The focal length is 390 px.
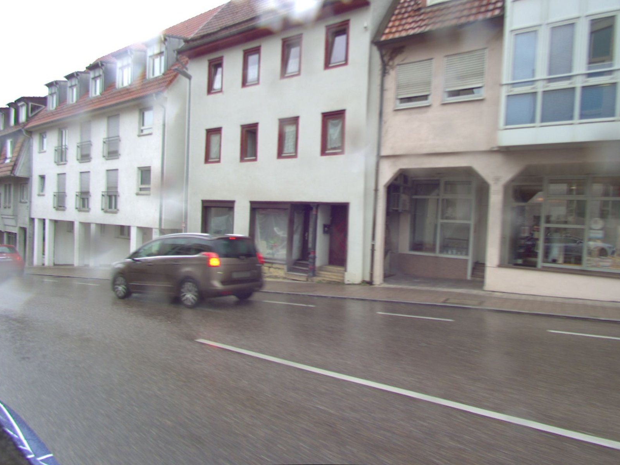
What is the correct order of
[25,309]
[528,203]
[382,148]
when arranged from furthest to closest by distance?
[528,203] > [382,148] > [25,309]

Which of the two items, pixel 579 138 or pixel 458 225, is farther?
pixel 458 225

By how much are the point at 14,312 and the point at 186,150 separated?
9.82 m

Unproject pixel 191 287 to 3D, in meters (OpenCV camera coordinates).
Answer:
(-2.50, 1.13, 8.28)

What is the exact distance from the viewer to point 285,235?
13897 millimetres

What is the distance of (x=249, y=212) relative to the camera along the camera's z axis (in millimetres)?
14492

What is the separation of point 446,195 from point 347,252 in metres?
3.75

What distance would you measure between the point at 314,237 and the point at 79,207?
1694 centimetres

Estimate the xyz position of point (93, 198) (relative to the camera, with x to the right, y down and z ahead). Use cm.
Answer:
(-1192, -181, 2170)

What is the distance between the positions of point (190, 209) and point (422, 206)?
9.45 meters

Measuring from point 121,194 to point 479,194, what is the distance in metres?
16.9

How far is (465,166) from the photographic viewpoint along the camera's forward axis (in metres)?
10.2

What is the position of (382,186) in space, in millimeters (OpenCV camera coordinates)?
(2174, -1335, 11420)

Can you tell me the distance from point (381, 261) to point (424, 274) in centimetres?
232

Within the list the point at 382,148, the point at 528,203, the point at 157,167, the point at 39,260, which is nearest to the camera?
the point at 382,148

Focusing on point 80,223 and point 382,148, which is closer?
point 382,148

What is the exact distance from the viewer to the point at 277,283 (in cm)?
824

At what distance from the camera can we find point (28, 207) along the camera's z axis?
27036 millimetres

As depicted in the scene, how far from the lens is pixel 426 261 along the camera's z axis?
42.2 feet

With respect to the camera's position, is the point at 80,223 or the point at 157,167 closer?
the point at 157,167

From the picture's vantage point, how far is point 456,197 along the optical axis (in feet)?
40.4

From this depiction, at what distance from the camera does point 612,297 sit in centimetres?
838

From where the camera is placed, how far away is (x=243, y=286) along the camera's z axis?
773cm
